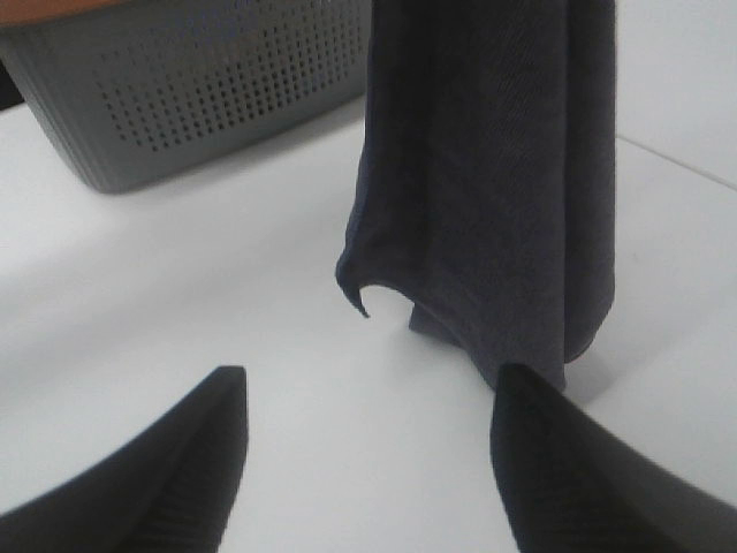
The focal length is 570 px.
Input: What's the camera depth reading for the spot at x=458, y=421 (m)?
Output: 0.294 meters
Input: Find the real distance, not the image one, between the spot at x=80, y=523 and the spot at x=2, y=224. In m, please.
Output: 0.405 meters
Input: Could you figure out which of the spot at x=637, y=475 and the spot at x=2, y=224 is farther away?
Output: The spot at x=2, y=224
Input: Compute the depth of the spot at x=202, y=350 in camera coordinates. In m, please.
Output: 0.330 meters
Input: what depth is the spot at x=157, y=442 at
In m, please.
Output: 0.085 meters
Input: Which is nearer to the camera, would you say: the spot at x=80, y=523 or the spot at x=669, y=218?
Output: The spot at x=80, y=523
